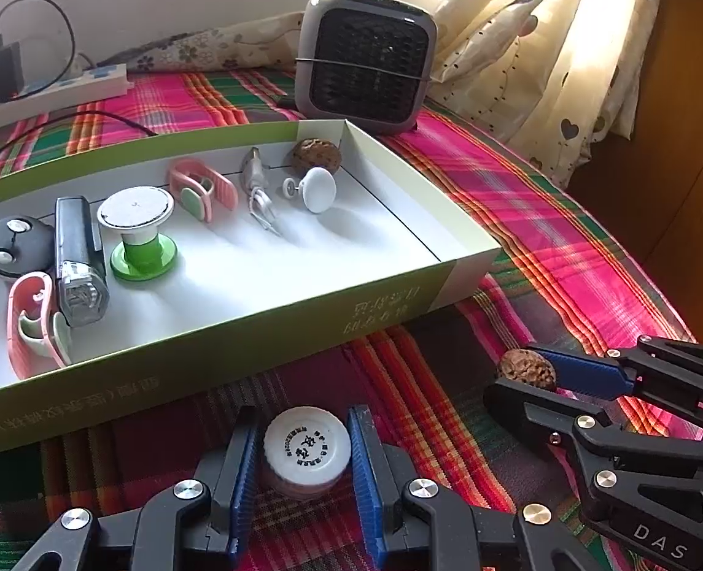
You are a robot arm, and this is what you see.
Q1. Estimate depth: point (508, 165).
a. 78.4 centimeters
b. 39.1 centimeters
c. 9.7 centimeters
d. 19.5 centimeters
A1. b

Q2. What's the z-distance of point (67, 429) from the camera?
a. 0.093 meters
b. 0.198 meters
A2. a

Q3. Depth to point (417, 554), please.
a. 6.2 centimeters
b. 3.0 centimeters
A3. a

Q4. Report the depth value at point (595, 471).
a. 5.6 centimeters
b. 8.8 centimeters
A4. b

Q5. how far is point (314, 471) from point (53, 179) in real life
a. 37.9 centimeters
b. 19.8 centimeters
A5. b

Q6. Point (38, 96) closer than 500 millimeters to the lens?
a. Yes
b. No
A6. a

